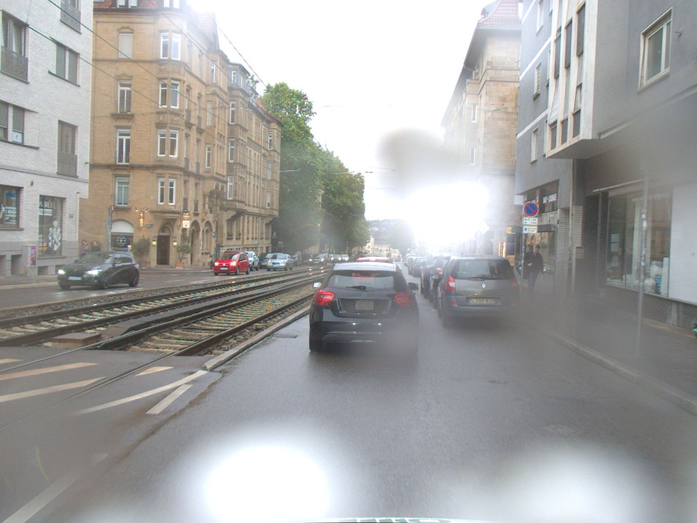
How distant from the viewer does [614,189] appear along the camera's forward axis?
63.9ft

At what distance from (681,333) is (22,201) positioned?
28106mm

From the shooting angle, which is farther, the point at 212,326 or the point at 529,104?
the point at 529,104

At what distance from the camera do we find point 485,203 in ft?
169

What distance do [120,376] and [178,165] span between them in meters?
46.2

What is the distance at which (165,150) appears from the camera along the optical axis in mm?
52595

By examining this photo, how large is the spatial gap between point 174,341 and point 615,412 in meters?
8.70

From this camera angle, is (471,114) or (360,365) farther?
(471,114)

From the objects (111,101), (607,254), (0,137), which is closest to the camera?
(607,254)

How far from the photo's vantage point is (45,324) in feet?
50.2

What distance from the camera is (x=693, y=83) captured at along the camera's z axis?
47.6 ft

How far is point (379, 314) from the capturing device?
10608mm

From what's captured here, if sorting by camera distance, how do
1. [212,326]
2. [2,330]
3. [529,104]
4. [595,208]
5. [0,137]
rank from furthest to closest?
[529,104]
[0,137]
[595,208]
[212,326]
[2,330]

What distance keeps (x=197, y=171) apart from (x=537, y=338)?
4896 cm

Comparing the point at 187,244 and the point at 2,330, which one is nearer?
the point at 2,330

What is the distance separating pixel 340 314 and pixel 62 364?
153 inches

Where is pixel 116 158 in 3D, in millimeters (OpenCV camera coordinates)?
(-17533, -7431, 53351)

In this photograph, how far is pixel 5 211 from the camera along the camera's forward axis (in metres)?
30.7

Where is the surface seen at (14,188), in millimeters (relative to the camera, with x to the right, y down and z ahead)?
(-14720, -3074, 31144)

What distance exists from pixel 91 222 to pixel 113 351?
4616cm

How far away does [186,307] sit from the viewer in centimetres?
2094

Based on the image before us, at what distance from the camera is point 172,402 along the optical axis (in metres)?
7.34

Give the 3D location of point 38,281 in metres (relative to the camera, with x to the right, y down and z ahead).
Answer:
(-12.92, 0.81, 29.50)
